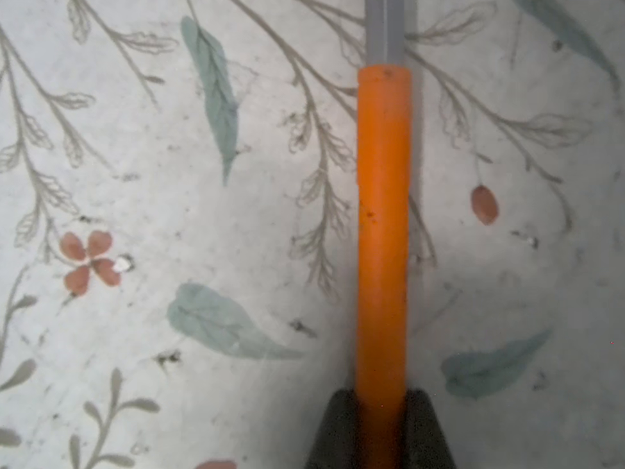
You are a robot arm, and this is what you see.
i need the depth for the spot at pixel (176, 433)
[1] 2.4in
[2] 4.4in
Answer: 2
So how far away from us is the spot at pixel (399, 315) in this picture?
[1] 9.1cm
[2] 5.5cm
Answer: 1
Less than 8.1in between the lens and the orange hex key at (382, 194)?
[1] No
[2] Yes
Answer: 2
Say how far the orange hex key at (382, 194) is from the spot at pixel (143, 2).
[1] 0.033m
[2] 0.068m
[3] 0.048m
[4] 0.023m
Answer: 2
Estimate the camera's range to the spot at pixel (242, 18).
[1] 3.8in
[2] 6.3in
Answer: 1
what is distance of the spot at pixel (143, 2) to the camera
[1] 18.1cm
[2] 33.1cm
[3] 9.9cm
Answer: 3
